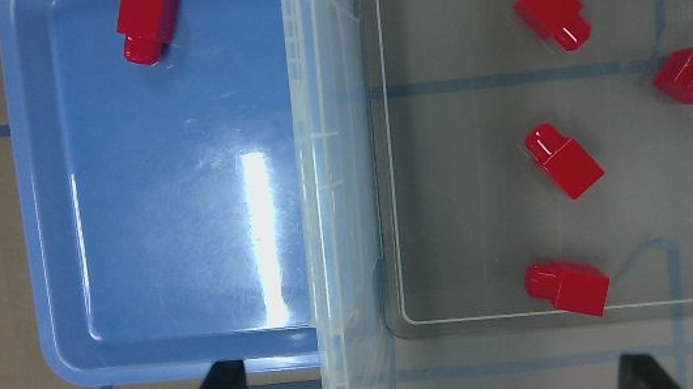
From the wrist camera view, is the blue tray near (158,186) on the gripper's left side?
Yes
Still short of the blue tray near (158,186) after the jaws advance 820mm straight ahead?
No
